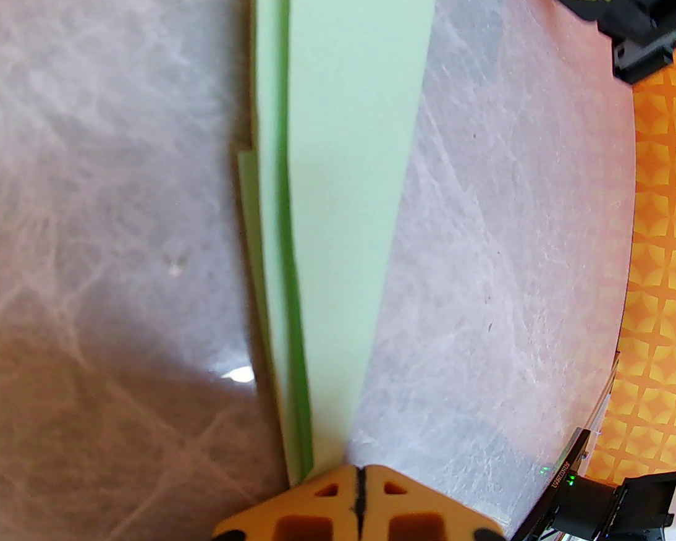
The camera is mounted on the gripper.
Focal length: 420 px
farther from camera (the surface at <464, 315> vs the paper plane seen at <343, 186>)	surface at <464, 315>
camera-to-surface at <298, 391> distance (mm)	75
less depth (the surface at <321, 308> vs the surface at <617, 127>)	surface at <321, 308>
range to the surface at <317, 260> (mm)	72
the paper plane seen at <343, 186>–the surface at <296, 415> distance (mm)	44
